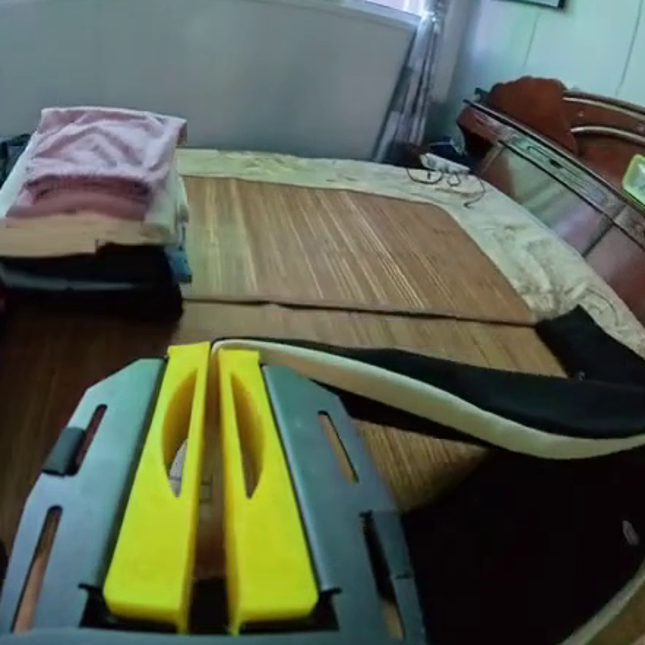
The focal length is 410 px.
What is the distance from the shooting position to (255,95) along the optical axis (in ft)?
7.319

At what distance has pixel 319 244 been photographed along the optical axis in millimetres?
1180

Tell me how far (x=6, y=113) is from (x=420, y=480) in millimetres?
2729

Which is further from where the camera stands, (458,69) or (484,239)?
(458,69)

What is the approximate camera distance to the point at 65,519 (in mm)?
59

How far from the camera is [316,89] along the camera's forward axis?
2.315 metres

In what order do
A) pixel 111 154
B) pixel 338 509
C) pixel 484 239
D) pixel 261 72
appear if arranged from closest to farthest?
pixel 338 509, pixel 111 154, pixel 484 239, pixel 261 72

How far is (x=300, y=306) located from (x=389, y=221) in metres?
0.663

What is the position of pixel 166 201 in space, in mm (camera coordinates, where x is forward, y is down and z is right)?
(670, -217, -263)

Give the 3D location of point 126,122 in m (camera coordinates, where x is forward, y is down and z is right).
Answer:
(0.742, -0.431, -0.381)

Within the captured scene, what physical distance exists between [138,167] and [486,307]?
96.5 cm

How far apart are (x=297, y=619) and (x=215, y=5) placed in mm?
2579

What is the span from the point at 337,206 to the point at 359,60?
4.790 ft

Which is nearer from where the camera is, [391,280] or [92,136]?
[92,136]

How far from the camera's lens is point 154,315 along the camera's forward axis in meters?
0.765

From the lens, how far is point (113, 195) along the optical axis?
0.572 m

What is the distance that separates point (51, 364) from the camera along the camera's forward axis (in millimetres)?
615

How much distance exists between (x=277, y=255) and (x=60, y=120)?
61.9 centimetres

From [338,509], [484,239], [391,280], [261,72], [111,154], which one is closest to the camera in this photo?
[338,509]

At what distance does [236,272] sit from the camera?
38.29 inches

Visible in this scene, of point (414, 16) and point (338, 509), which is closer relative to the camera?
point (338, 509)

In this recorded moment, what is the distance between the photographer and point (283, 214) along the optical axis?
4.197 ft

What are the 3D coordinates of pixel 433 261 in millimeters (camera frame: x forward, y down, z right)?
(1289, -189, 349)
